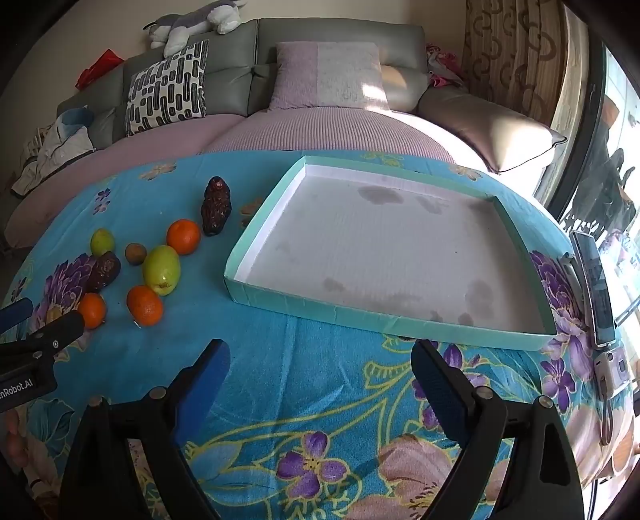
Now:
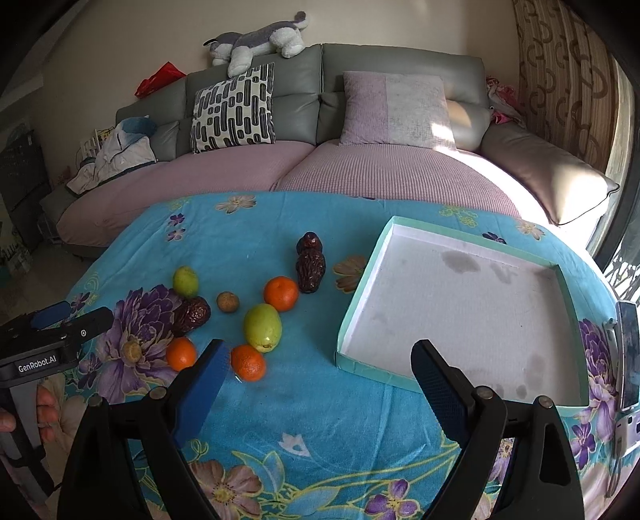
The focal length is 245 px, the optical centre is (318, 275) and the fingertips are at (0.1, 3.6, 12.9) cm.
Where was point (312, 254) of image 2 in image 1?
[216, 196]
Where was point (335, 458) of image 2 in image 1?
[232, 404]
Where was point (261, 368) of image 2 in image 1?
[155, 308]
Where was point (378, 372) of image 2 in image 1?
[275, 299]
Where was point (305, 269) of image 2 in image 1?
[208, 211]
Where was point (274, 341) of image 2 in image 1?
[171, 280]
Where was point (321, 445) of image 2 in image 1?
[215, 389]
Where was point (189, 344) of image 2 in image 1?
[99, 299]
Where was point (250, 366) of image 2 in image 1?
[143, 306]
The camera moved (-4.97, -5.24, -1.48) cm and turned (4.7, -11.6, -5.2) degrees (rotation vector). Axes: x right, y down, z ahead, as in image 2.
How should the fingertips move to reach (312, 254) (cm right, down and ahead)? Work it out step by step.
Same point in image 1: (216, 196)
Lens distortion: too large to triangulate
Depth by eye ≈ 29.6 cm
Right of the camera = (x - centre x) * depth / focal length = (312 - 318) * 29.6 / 245 = -0.7 cm
Down from the camera = (y - centre y) * depth / focal length = (254 - 275) * 29.6 / 245 = -2.5 cm
Offset = (right, down, depth) - fingertips = (-0.7, -2.5, 29.6) - (0.1, 3.6, 12.9) = (-0.8, -6.1, 16.7) cm
Would the fingertips close on that exact spot? no
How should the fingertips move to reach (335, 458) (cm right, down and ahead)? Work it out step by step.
Same point in image 1: (232, 404)
Lens distortion: too large to triangulate
Depth by eye ≈ 15.4 cm
Right of the camera ≈ 1.3 cm
Down from the camera ≈ 14.5 cm
Offset = (right, down, depth) - fingertips = (1.3, 14.5, 15.4) - (0.1, 3.6, 12.9) = (1.2, 10.9, 2.5) cm
Would the fingertips close on that exact spot? no
